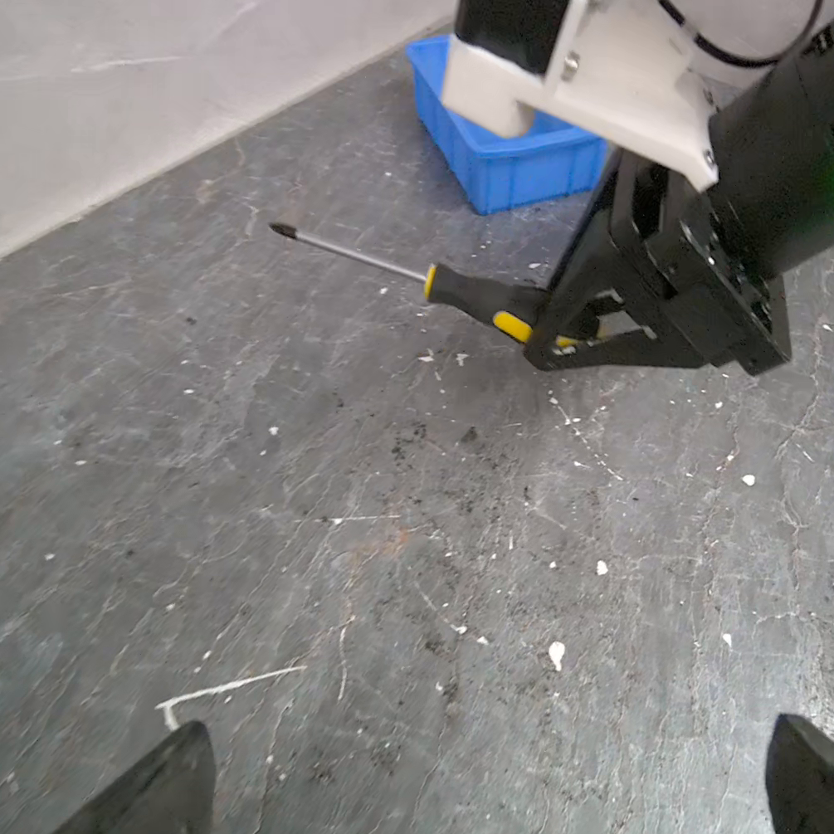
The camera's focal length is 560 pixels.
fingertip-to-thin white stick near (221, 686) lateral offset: 0.133 meters to the left
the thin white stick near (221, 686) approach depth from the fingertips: 0.139 meters
